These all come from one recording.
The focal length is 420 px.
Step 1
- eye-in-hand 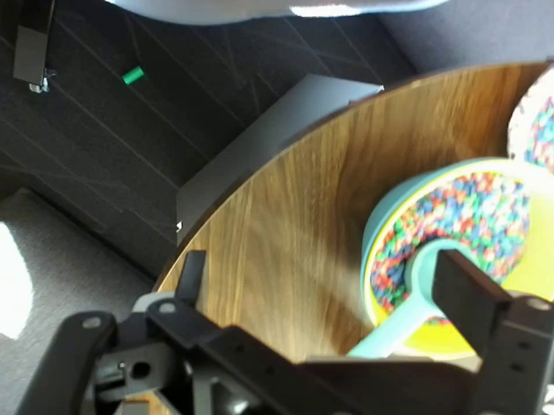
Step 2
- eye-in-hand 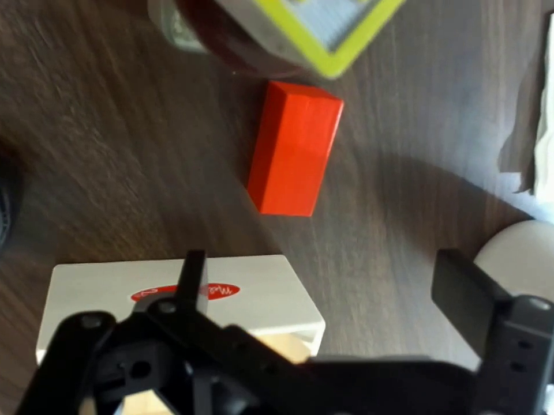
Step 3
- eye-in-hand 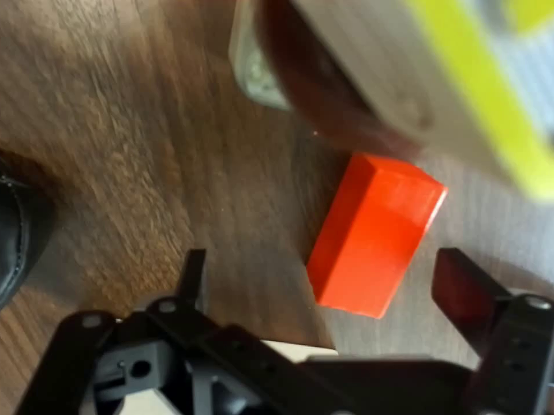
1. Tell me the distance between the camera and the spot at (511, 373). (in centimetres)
8.7 cm
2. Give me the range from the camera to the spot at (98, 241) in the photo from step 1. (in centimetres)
128.3 cm
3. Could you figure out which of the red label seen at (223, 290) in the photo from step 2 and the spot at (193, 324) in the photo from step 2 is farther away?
The red label seen at (223, 290) in the photo from step 2
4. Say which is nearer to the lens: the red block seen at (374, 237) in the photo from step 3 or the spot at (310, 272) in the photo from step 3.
The red block seen at (374, 237) in the photo from step 3
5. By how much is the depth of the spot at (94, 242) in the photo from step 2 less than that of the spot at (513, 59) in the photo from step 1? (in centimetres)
86.6 cm
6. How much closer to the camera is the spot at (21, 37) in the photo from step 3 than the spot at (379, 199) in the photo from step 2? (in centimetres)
12.6 cm
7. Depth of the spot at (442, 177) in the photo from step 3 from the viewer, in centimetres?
18.9 cm
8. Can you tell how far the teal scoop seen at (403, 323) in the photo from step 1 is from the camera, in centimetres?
34.0 cm
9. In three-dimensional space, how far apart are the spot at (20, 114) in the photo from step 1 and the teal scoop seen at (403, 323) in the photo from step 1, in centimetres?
126.0 cm
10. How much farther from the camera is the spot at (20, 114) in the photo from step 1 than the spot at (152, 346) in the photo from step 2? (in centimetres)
108.3 cm
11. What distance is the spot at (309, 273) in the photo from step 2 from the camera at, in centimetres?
28.3 cm
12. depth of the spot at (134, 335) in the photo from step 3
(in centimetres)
10.9 cm
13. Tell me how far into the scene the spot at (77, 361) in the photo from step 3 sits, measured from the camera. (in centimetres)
9.0 cm
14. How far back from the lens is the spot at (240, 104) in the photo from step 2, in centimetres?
21.1 cm
